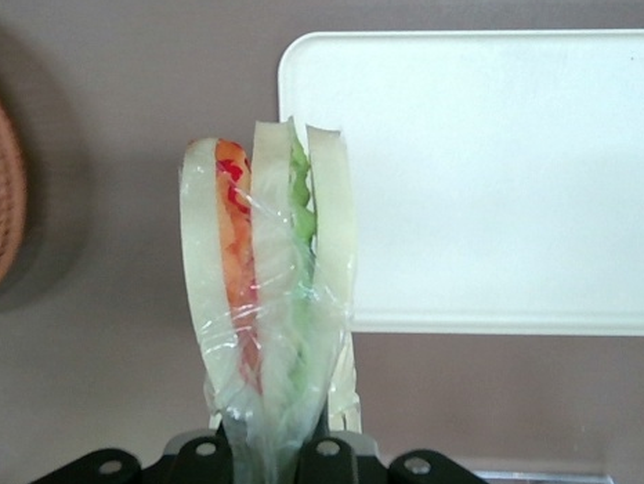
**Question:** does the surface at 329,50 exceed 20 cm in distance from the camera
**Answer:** yes

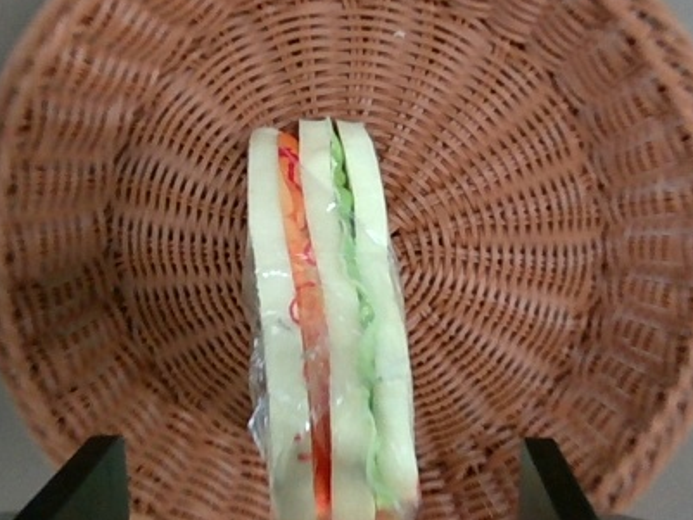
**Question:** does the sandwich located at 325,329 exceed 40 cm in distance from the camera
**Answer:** no

